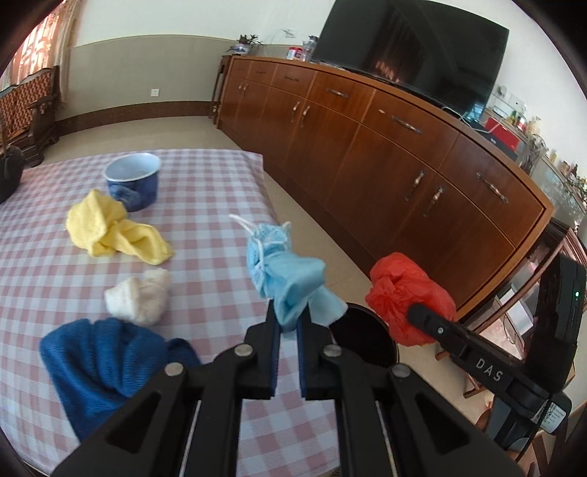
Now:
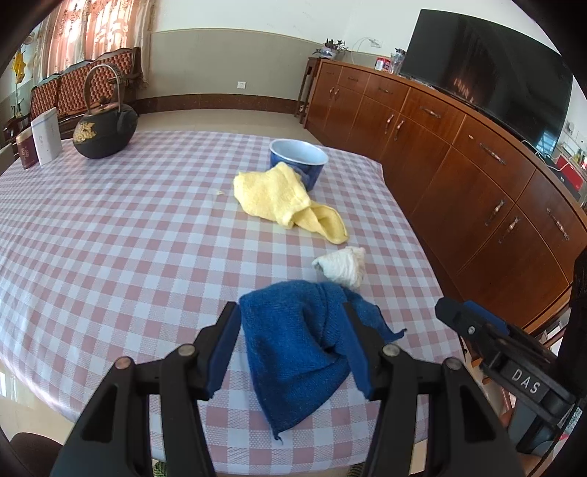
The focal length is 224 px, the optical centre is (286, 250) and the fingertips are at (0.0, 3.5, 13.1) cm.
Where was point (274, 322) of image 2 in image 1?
[58, 363]
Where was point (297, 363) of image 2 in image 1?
[93, 402]
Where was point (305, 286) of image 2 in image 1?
[77, 328]
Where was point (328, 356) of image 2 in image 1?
[112, 397]
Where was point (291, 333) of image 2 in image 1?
[71, 374]
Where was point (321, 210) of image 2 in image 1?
[137, 230]
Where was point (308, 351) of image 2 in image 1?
[89, 392]
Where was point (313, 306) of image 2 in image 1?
[80, 349]
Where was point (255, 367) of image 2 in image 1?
[65, 402]
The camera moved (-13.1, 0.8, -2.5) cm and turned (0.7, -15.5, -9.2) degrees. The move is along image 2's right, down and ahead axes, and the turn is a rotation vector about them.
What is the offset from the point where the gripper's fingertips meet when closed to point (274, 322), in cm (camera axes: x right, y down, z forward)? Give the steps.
Match in image 1: (58, 363)
Lens distortion: too large to triangulate
Depth ≈ 13.6 cm
Right of the camera ≈ -0.8 cm
Down from the camera ≈ 4.6 cm
From the fingertips = (right, down, depth) - fingertips = (-0.8, 4.6, 13.6) - (0.0, 3.5, 13.1) = (-0.8, 1.1, 0.5) cm
Would closing now pinch that exact spot? maybe
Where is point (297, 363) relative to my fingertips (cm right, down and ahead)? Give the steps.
Match in image 1: (93, 402)
Lens distortion: too large to triangulate
Depth ≈ 14.0 cm
Right of the camera ≈ 0.8 cm
Down from the camera ≈ 7.8 cm
From the fingertips = (right, down, depth) - fingertips = (0.8, 7.8, 14.0) - (0.0, 3.5, 13.1) = (0.8, 4.3, 0.9) cm
Would closing now pinch that exact spot? no
